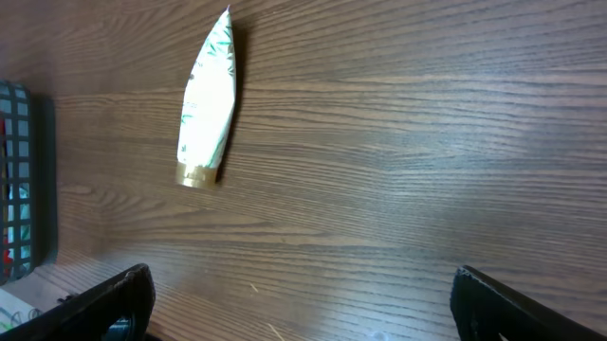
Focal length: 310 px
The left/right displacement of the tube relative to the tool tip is 4.2 in left.
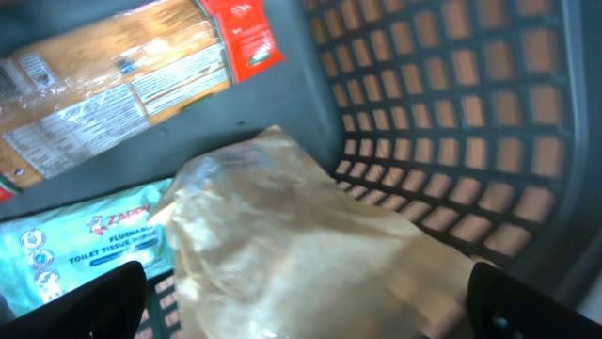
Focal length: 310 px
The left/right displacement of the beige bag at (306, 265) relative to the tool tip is 0.1 in right.
